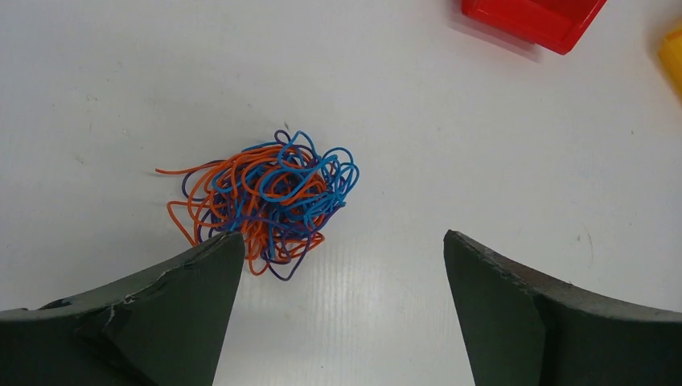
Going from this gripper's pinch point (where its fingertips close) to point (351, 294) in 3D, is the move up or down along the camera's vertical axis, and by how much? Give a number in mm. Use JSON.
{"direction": "down", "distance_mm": 51}

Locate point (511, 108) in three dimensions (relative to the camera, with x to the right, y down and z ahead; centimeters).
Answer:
(16.2, -8.7, 34.0)

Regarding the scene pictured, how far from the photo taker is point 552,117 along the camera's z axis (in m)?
0.358

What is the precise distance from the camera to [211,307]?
4.54 inches

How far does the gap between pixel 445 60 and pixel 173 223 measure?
26.7 cm

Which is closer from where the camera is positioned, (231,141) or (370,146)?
(231,141)

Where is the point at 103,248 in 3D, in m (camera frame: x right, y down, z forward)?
(-0.142, 0.030, 0.202)

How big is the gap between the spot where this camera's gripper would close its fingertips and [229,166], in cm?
10.9

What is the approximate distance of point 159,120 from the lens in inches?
8.86

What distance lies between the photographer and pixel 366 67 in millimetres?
289

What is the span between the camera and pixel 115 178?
21.1cm

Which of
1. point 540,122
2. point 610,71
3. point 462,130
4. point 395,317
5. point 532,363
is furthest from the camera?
point 610,71

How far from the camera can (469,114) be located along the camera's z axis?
319mm

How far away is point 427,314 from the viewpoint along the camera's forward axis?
26.8 centimetres

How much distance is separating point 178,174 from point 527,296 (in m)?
0.211

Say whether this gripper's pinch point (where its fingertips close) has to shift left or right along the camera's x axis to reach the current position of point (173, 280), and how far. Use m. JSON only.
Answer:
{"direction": "left", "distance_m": 0.044}

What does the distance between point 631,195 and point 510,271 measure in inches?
15.40

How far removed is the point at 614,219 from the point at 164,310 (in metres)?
0.428

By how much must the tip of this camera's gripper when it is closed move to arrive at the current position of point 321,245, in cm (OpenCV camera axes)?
(-1.6, 1.6, 9.9)

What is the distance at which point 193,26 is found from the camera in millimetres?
244

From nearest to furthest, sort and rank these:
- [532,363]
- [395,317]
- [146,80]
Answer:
[532,363] < [146,80] < [395,317]

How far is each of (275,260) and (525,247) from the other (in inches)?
8.86

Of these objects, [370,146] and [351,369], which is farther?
[370,146]

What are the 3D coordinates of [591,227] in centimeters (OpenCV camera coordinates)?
(24.8, 3.0, 34.9)

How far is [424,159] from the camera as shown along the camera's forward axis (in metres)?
0.292

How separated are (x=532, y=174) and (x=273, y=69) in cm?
25.6
